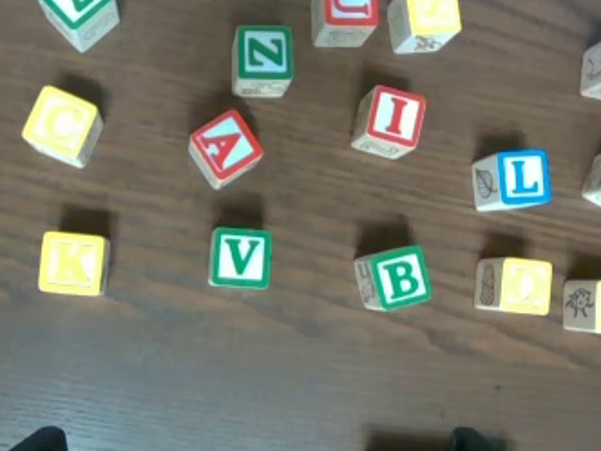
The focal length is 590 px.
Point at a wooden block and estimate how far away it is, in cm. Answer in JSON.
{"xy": [388, 120], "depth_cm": 32.3}
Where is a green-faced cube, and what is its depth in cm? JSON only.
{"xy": [265, 44], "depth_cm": 31.6}
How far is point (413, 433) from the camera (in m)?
0.347
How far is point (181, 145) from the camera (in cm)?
33.7
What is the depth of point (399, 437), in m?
0.346
